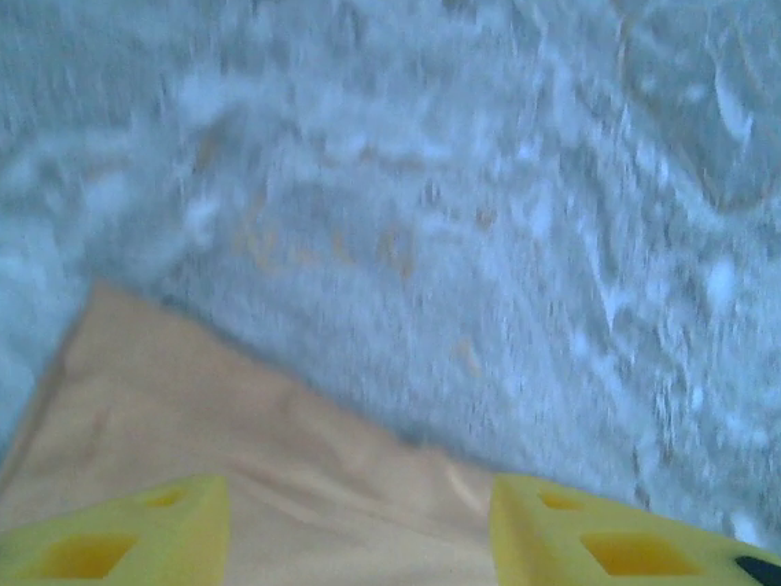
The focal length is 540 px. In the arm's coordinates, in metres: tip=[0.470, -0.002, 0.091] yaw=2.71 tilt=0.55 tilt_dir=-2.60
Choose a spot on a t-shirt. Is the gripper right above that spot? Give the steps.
T-shirt: pixel (249, 438)
Where the gripper would land: (280, 418)
Offset right in the image ≈ -0.009 m
Offset up in the image ≈ -0.006 m
Image right, in the arm's axes = (cos(yaw), sin(yaw)) = (cos(2.71), sin(2.71)) = (-0.908, 0.418)
Image up, in the arm's axes = (-sin(yaw), cos(yaw)) = (-0.418, -0.908)
Move = offset right × image right + offset up × image up = -0.009 × (-0.908, 0.418) + (-0.006) × (-0.418, -0.908) = (0.011, 0.002) m
Goal = tip + move = (0.470, -0.002) + (0.011, 0.002) = (0.481, 0.000) m
Distance to move = √(0.011² + 0.002²) = 0.011 m
Lined up (within 0.02 m)? 0.011 < 0.02, so yes
